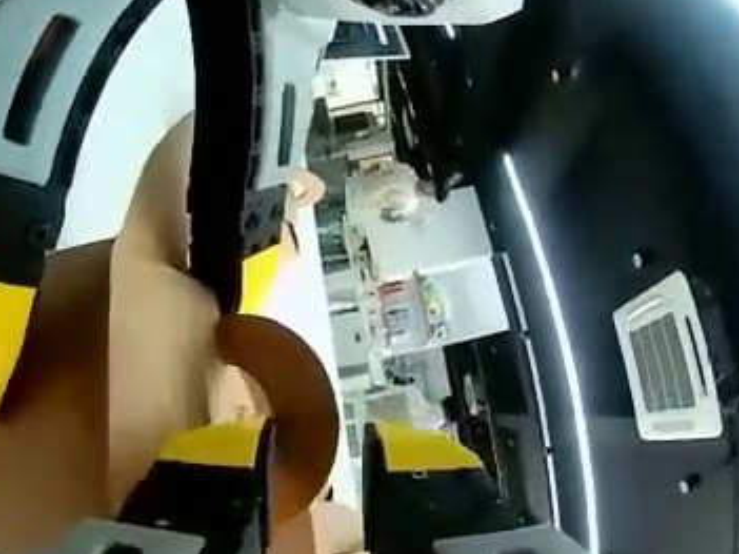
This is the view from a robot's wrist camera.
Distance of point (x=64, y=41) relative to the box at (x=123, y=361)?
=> Around 7.5 cm.
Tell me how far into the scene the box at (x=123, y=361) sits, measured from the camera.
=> Around 9.6 cm.
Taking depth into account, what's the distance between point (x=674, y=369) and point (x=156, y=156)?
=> Around 270.1 cm.
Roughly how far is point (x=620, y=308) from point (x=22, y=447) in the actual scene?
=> Around 307.6 cm.
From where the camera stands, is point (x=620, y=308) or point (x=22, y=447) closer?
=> Point (x=22, y=447).
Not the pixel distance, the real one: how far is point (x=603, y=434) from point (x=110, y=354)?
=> Around 398.5 cm.
